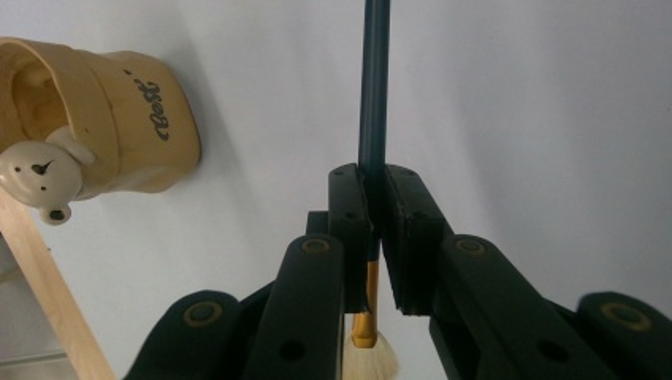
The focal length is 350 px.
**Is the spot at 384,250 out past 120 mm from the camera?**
Nope.

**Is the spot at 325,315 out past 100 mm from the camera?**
Nope.

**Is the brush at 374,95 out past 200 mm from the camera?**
Nope.

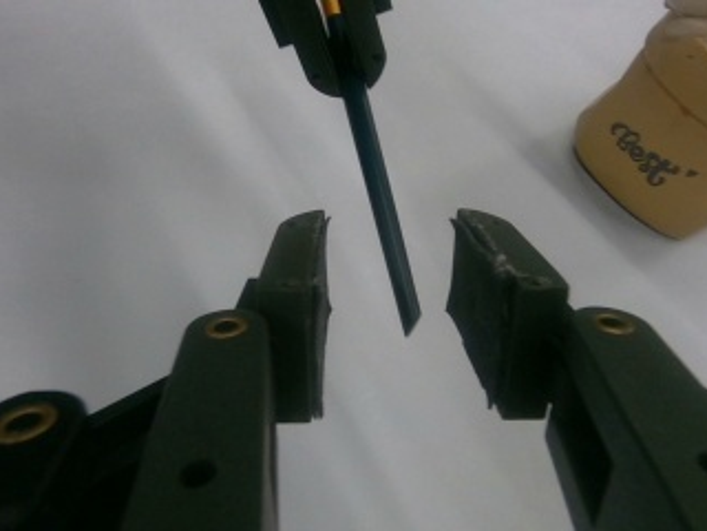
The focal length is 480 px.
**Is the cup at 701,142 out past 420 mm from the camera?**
Nope.

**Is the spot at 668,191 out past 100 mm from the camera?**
Yep.

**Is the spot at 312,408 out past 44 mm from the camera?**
Yep.

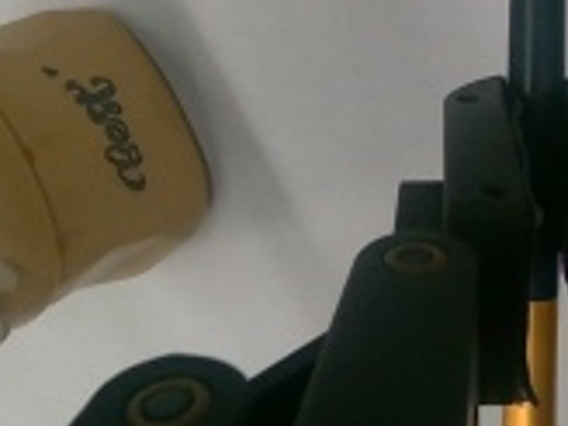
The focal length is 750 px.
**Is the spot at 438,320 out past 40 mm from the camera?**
Yep.

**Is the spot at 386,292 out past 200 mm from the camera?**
Nope.

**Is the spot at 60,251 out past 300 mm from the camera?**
Nope.

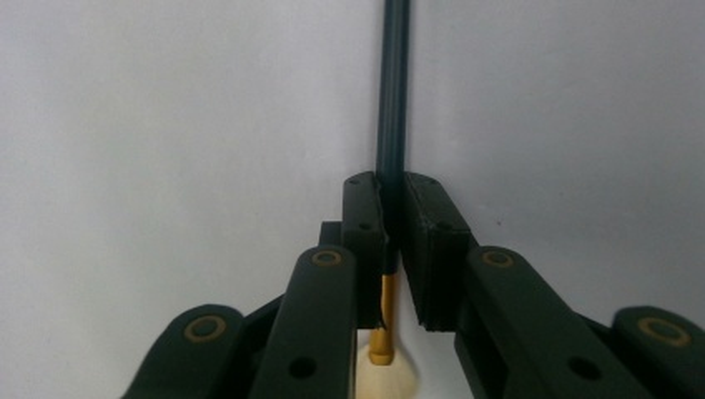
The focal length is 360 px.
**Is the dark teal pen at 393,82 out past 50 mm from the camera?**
Yep.

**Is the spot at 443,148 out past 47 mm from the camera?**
Yep.

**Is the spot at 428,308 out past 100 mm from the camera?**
Nope.

